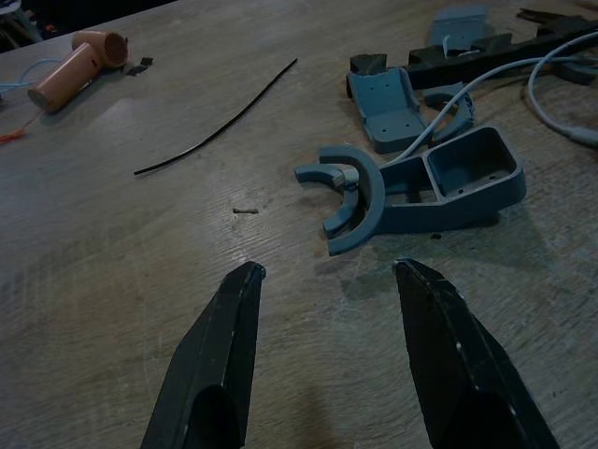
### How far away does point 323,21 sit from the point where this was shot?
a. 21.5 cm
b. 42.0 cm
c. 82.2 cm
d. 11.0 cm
b

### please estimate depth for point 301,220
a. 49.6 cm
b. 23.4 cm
b

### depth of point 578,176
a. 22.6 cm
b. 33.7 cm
a

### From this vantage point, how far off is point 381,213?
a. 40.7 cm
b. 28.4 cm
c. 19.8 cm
c

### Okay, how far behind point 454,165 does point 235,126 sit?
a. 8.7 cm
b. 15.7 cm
a

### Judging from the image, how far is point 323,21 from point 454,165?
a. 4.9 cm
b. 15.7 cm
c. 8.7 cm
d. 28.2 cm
d

